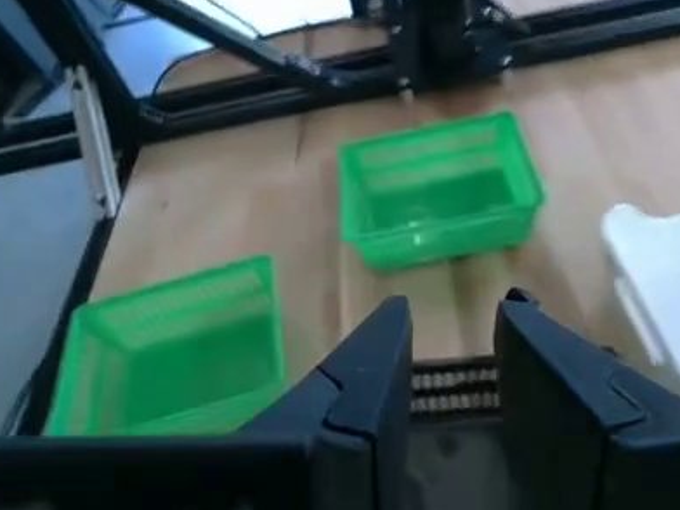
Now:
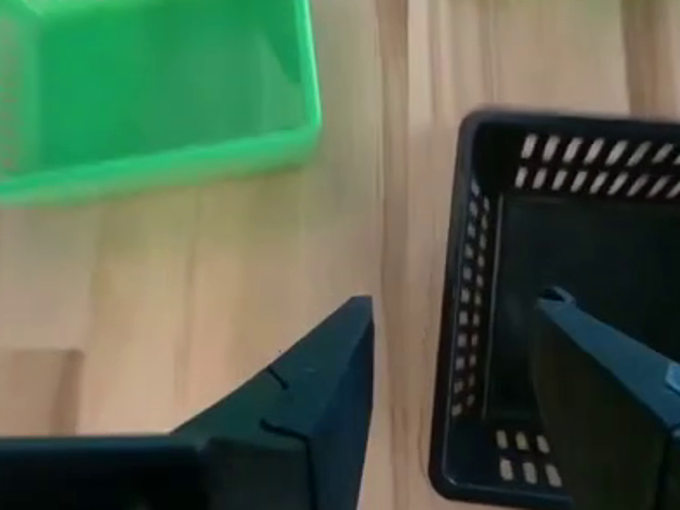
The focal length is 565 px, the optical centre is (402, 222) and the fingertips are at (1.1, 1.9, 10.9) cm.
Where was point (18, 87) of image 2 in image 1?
[115, 391]
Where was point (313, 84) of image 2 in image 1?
[279, 362]
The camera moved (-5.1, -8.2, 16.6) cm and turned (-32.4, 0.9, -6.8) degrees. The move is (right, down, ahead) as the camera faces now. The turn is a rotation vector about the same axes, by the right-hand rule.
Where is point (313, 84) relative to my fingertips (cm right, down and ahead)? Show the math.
Match in image 1: (279, 362)
Lens distortion: small
With the camera's turn undone = (279, 362) rotated by (32.4, -0.9, 6.8) degrees = (269, 17)
Shift in y = 17 - 84 = -67 px
Pixels from centre = 17 - 222 = -205 px
Depth = (focal length × move down - pixels from centre × move ahead) / shift = (565 × (-8.2) - (-205) × 16.6) / (-67) = (-4633 - (-3403)) / (-67) = -1230 / (-67) = 18.4 cm
Right of the camera = (x - centre x) × depth / focal length = (313 - 402) × 18.4 / 565 = -2.9 cm
Down from the camera = (y - centre y) × depth / focal length = (84 - 222) × 18.4 / 565 = -4.5 cm
From the fingertips = (right, down, depth) - fingertips = (-2.9, -4.5, 18.4) - (1.1, 1.9, 10.9) = (-4.0, -6.4, 7.5) cm
Is that point where the fingertips would close? no
